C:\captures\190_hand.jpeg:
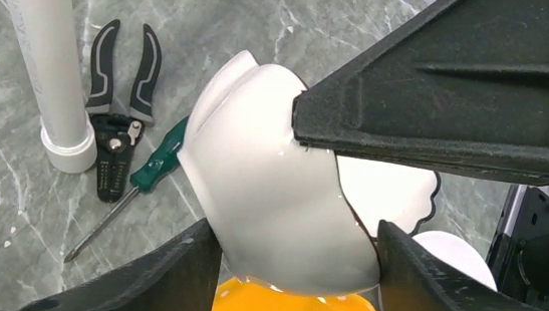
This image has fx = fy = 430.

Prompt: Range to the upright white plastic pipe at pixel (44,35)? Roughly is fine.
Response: ~21 cm.

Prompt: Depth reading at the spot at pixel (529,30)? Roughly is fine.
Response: ~11 cm.

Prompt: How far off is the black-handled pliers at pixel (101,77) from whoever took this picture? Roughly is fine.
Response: ~39 cm.

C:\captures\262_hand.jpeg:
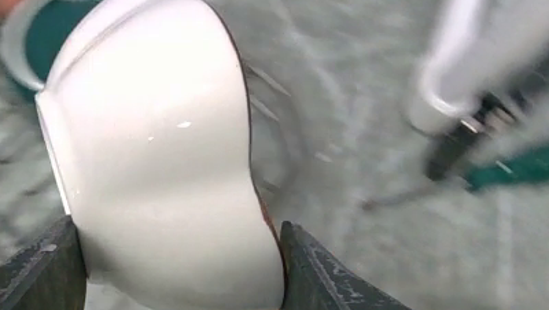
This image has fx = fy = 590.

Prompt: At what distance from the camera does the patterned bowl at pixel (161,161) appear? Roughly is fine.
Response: ~12 cm.

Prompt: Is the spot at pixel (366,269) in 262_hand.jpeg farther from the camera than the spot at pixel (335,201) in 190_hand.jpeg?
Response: Yes.

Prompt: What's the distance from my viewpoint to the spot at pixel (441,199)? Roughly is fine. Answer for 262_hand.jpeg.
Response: ~41 cm.

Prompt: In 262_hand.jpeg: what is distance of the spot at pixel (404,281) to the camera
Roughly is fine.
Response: ~39 cm.

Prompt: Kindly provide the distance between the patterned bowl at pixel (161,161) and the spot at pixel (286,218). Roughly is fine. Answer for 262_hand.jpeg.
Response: ~27 cm.

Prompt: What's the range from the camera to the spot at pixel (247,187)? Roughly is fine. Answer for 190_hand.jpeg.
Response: ~12 cm.

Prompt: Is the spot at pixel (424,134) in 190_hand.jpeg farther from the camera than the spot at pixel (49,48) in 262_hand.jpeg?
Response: No.

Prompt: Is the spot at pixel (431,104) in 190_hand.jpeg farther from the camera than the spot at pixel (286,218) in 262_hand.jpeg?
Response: No.

